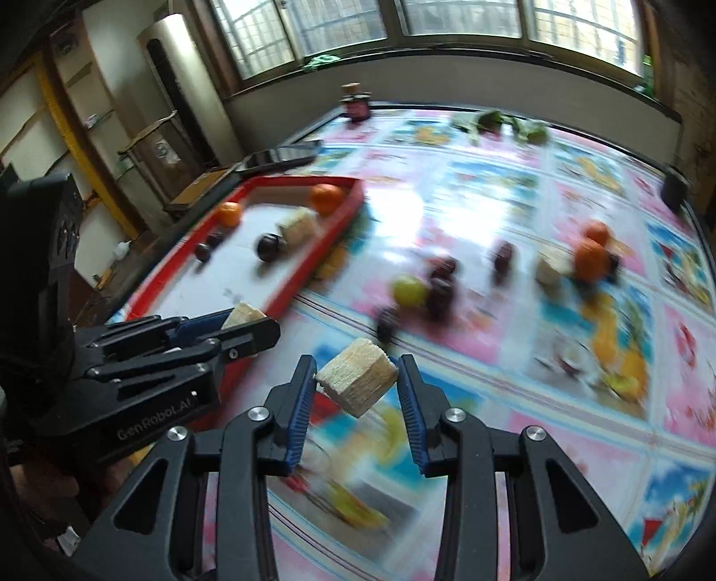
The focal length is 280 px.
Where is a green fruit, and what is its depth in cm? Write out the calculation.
Pixel: (410, 291)
Opposite edges: (390, 287), (425, 296)
Span in the image = √((425 - 390)² + (296 - 287)²) = 36 px
Physical span ≈ 2.7 cm
Depth = focal length × physical span / span in the image = 280 × 2.7 / 36 = 21.0 cm
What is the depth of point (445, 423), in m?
0.072
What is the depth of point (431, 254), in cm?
23.6
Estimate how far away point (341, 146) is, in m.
0.441
